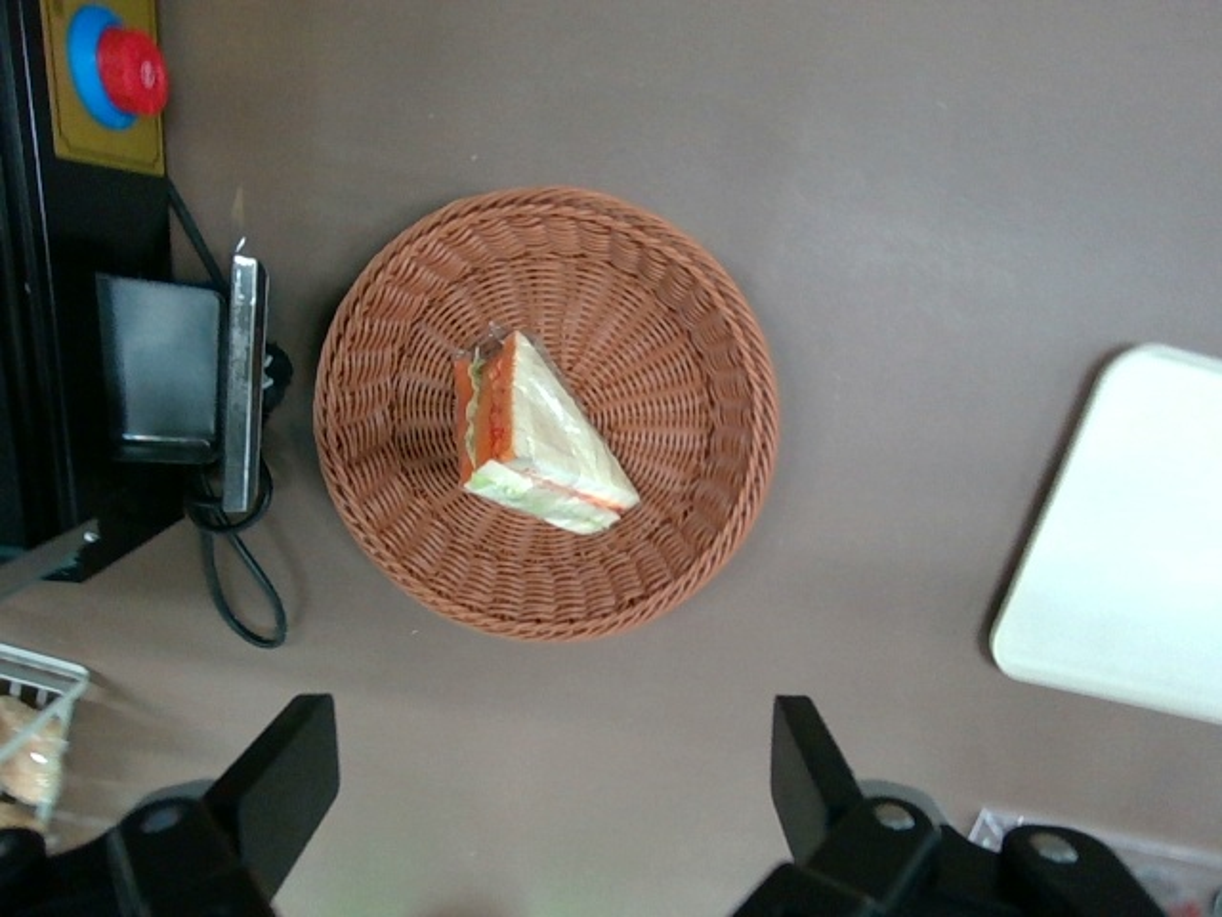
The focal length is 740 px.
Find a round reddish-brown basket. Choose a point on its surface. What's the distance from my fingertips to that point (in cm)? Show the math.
Where the fingertips would meet: pixel (561, 706), depth ~ 16.3 cm
Round reddish-brown basket: pixel (690, 344), depth ~ 49.6 cm
Ahead = object depth - fingertip depth = 49.6 - 16.3 = 33.3 cm
Right of the fingertips ~ 6.2 cm
Down from the fingertips ~ -13.5 cm
Distance = sqrt(ahead**2 + right**2 + down**2) = sqrt(33.3**2 + 6.2**2 + (-13.5)**2) = 36.5 cm
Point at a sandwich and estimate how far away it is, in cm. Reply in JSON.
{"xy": [541, 444], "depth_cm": 41.4}
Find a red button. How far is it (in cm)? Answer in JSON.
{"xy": [119, 65], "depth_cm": 37.8}
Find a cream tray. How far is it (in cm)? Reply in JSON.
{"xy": [1135, 537], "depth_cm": 55.4}
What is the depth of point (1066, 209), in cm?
48.9
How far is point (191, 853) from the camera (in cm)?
9.6
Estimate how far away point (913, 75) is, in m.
0.464
